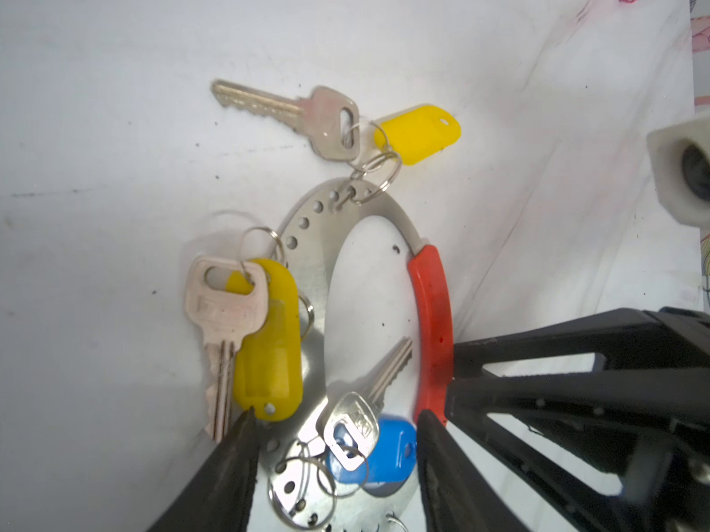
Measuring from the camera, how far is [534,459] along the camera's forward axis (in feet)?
0.37

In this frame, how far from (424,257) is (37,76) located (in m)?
0.13

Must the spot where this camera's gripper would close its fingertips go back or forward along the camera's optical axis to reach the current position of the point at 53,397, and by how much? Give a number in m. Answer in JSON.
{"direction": "back", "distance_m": 0.026}

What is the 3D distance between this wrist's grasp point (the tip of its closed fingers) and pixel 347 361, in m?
0.03

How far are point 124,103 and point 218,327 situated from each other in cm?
6.3

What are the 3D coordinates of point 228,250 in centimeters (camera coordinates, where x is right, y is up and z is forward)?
(-4.0, 0.5, 9.2)

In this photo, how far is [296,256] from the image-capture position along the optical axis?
105 millimetres

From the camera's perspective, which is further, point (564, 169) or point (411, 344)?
point (564, 169)

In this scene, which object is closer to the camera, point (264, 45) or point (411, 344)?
point (264, 45)

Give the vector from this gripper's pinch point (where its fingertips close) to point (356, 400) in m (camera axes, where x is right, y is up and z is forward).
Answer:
(0.006, -0.001, 0.025)

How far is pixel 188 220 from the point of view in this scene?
8.5 centimetres

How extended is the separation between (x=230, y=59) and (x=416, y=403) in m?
0.14

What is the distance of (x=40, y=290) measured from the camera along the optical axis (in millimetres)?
67

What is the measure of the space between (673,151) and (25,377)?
0.19 metres

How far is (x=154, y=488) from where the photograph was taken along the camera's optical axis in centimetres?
8.2

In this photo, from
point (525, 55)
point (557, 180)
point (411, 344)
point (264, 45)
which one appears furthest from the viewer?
point (557, 180)

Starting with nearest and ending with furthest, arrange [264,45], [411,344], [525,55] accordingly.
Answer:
[264,45], [411,344], [525,55]

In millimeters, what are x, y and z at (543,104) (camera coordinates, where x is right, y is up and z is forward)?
(124, 100, 201)

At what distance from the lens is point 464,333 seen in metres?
0.16

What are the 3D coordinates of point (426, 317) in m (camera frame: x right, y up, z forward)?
(0.032, -0.022, 0.138)

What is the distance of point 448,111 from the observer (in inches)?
5.84

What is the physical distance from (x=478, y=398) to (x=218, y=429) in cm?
9.1

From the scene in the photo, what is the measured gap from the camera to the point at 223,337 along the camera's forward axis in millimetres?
87

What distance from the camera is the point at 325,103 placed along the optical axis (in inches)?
4.30

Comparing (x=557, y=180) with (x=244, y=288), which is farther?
(x=557, y=180)

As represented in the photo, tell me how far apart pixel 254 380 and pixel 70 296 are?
0.167 ft

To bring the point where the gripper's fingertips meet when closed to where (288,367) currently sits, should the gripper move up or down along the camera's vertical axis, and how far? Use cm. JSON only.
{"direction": "up", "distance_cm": 2.0}
